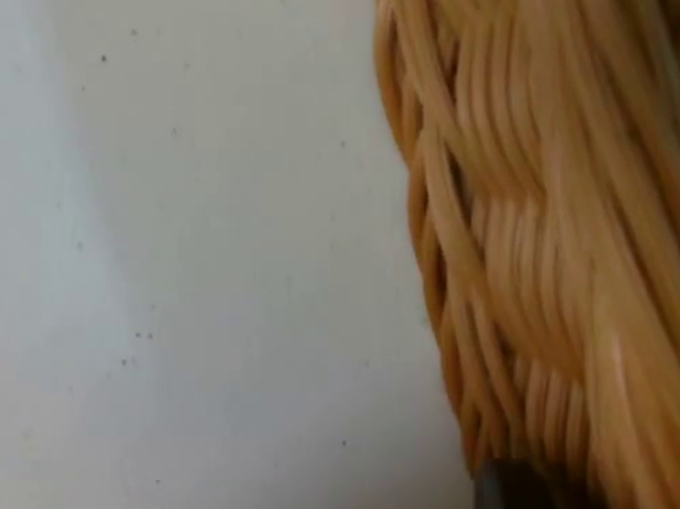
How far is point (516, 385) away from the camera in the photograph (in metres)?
0.118

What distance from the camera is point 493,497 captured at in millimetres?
103

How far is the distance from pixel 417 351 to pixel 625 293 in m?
0.050

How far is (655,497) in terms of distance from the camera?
3.65 inches

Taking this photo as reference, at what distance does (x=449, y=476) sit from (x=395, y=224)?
1.72 inches

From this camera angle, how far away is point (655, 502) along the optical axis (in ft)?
0.305

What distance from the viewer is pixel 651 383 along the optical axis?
9.3cm

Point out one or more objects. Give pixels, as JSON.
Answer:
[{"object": "woven wall", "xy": [567, 246]}]

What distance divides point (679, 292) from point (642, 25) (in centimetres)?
3.0

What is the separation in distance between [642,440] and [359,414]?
0.170 feet

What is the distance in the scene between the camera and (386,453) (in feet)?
0.451

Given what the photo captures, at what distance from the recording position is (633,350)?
9.4 centimetres

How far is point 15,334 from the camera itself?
113 mm

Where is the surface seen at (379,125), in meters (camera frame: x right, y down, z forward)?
(0.006, -0.021, 0.135)

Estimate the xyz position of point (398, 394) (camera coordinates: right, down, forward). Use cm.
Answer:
(1.0, 2.3, 13.8)
